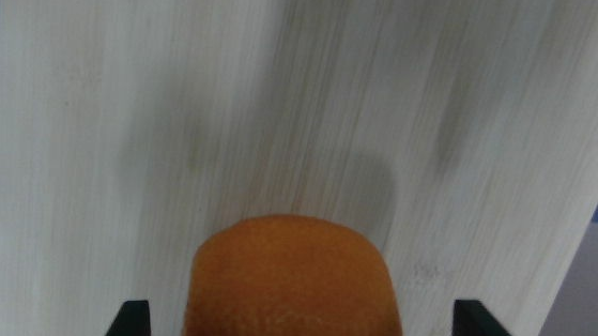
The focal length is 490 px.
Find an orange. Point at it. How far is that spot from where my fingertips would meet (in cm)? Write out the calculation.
Where the fingertips would meet: pixel (296, 313), depth ~ 16.0 cm
Orange: pixel (292, 310), depth ~ 13.5 cm
Forward = object depth - fingertip depth = 13.5 - 16.0 = -2.5 cm
Right of the fingertips ~ -0.3 cm
Down from the fingertips ~ -1.0 cm
Distance = sqrt(forward**2 + right**2 + down**2) = sqrt((-2.5)**2 + (-0.3)**2 + (-1.0)**2) = 2.7 cm
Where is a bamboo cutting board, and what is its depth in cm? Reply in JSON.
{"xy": [214, 64], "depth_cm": 16.0}
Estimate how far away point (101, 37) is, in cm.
15.4
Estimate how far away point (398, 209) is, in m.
0.19
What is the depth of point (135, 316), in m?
0.14
